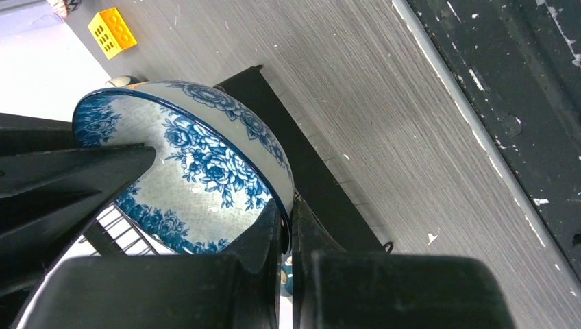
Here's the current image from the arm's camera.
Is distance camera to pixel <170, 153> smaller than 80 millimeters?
no

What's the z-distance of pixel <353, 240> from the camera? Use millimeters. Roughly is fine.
About 359 millimeters from the camera.

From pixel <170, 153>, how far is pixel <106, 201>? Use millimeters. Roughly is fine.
43 millimeters

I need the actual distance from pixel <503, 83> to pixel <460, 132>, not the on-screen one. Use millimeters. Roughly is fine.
50 millimeters or so.

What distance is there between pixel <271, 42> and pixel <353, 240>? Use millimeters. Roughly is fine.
Around 245 millimeters.

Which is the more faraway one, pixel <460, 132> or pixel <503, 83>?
pixel <460, 132>

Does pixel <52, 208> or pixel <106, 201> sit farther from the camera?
Pixel <106, 201> is further away.

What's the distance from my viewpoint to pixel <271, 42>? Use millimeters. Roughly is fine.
It's about 312 millimeters away.

